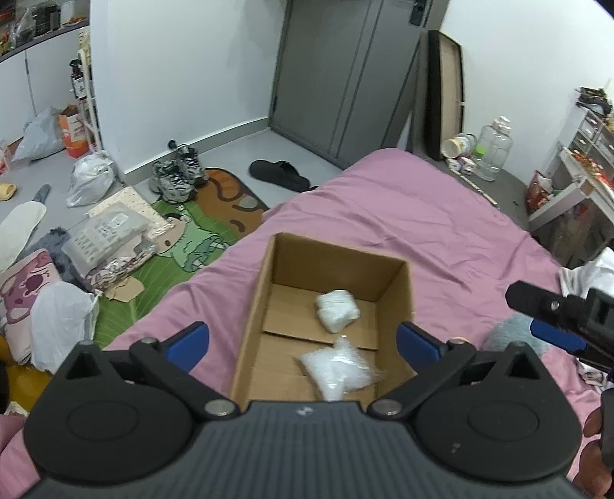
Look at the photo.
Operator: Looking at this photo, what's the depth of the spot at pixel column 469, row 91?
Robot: 82.1 centimeters
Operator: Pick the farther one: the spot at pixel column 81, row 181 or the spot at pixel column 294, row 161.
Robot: the spot at pixel column 294, row 161
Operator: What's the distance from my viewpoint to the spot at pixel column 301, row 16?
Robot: 102.6 centimeters
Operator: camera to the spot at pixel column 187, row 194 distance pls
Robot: 100.2 centimeters
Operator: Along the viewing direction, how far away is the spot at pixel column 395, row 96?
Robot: 103.0 centimeters
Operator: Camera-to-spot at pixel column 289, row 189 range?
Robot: 119.8 centimeters
